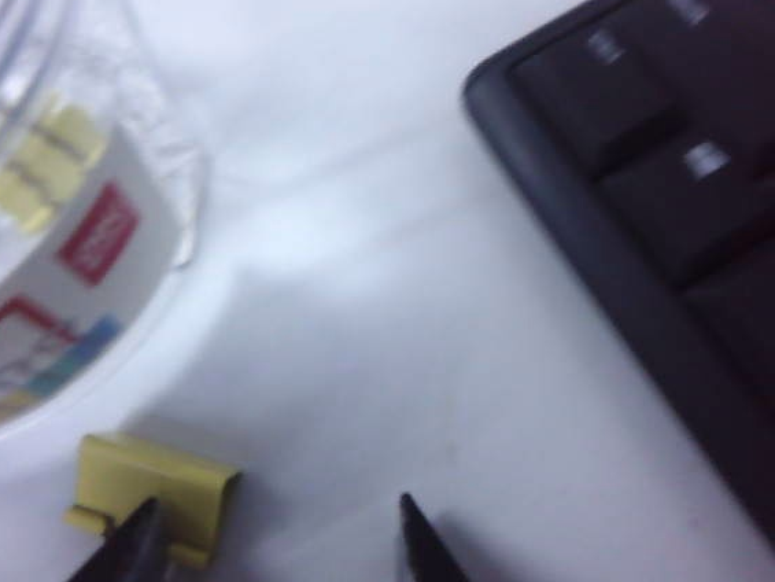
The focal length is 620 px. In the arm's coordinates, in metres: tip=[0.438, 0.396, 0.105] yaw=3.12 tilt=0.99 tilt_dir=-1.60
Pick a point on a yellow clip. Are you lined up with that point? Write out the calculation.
Yellow clip: pixel (126, 470)
Going straight down, the gripper lands at: (292, 510)
Error right in the image: about -0.027 m
Error up in the image: about 0.005 m
Image right, in the arm's axes = (cos(yaw), sin(yaw)) = (cos(3.12), sin(3.12)) = (-1.000, 0.022)
Image up, in the arm's axes = (-sin(yaw), cos(yaw)) = (-0.022, -1.000)
Move = error right * image right + error up * image up = -0.027 * (-1.000, 0.022) + 0.005 * (-0.022, -1.000) = (0.027, -0.006) m
New position = tip + move = (0.438, 0.396) + (0.027, -0.006) = (0.465, 0.390) m
Distance to move = sqrt(0.027^2 + (-0.006)^2) = 0.028 m
Lined up (within 0.02 m)? 0.028 >= 0.02, so no
